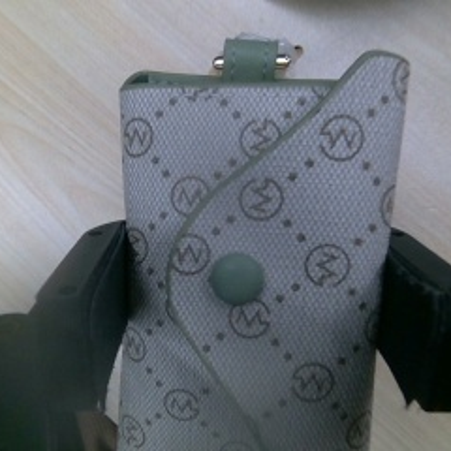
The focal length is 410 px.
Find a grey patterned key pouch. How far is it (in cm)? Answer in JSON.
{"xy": [262, 155], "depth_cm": 7.3}
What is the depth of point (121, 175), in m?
0.165
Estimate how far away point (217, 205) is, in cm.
7.6
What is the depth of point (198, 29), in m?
0.149
